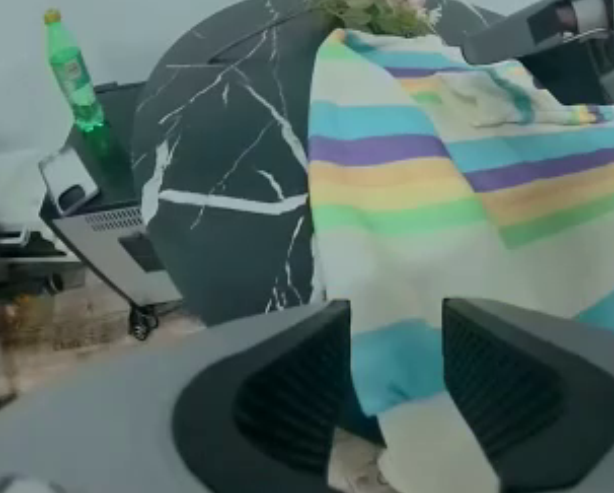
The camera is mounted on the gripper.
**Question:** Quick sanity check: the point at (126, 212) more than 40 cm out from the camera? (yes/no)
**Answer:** yes

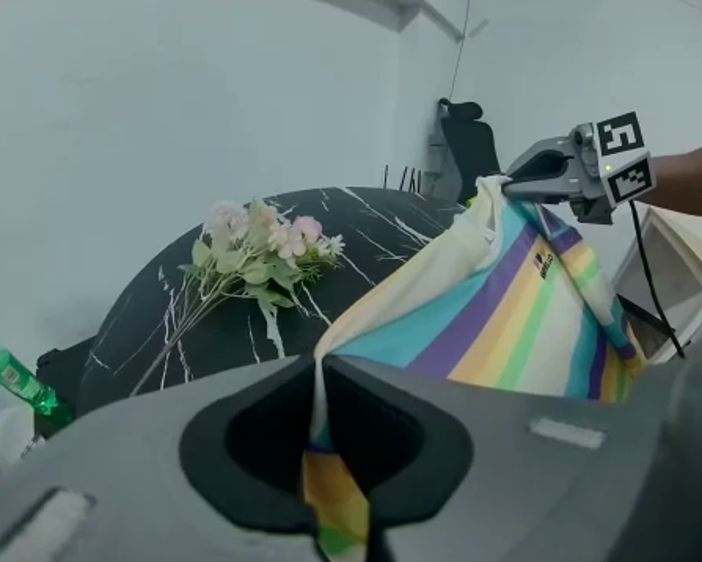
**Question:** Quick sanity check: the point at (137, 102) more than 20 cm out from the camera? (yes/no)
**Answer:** yes

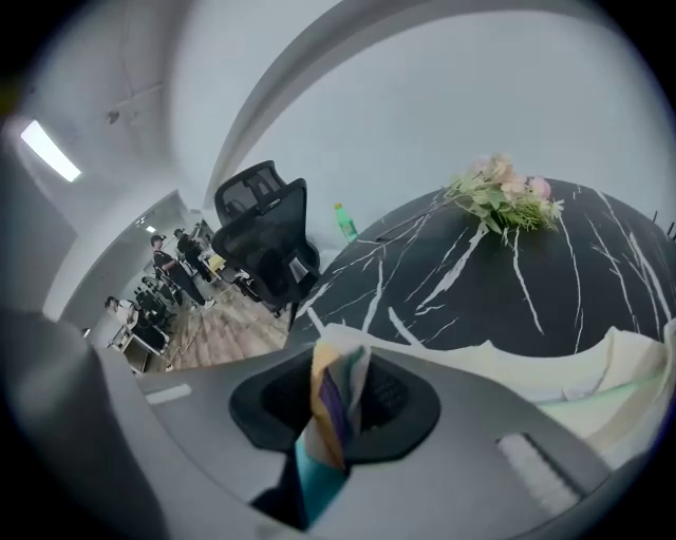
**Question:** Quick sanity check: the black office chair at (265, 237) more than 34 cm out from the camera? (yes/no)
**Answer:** yes

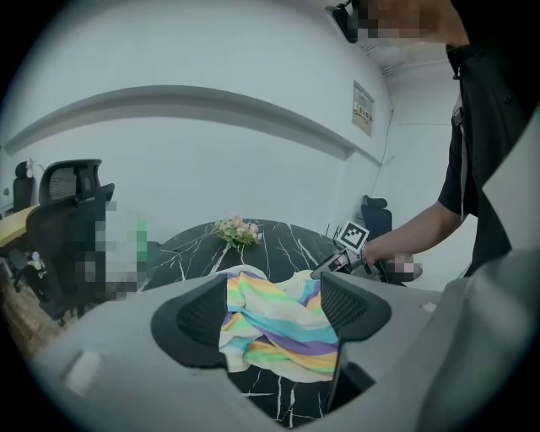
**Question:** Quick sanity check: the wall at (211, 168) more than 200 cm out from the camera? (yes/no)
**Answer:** no

